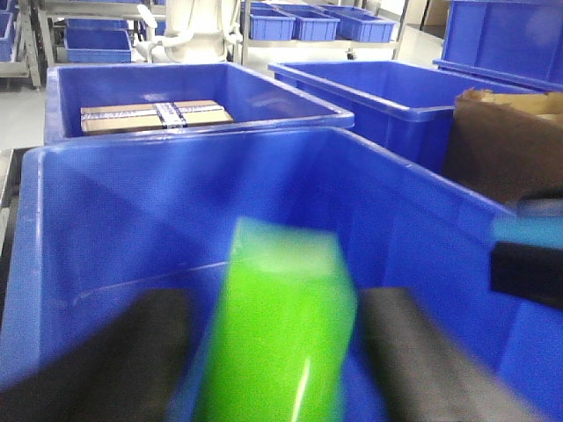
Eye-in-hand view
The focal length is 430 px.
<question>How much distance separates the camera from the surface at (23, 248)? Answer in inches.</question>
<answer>10.0</answer>
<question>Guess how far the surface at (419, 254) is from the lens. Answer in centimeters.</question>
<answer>38.9</answer>
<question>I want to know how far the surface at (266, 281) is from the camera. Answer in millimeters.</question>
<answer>128</answer>
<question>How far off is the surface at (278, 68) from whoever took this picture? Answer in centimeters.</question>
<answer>89.7</answer>
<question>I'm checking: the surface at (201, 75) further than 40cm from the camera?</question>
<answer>yes</answer>
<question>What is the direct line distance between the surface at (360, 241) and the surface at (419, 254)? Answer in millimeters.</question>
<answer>85</answer>
